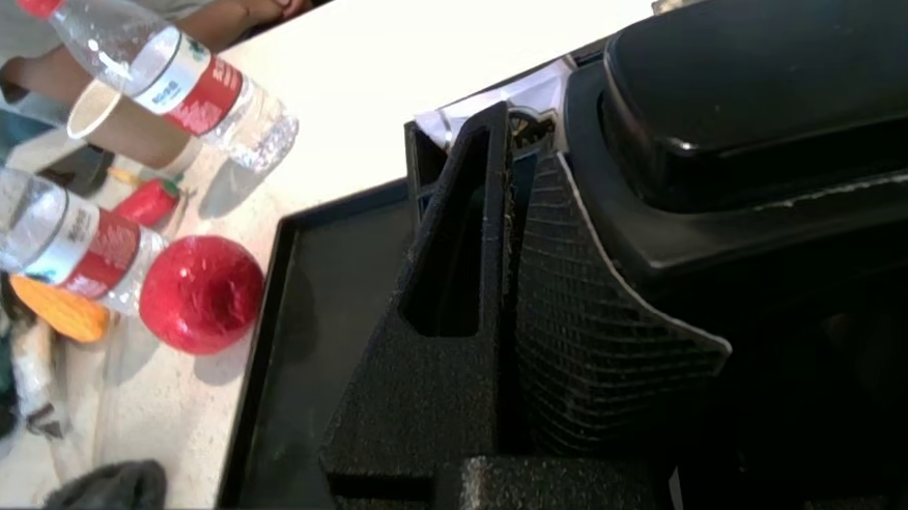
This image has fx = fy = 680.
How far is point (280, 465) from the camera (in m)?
0.40
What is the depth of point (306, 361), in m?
0.43
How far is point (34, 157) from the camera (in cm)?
86.8
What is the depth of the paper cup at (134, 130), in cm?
59.6
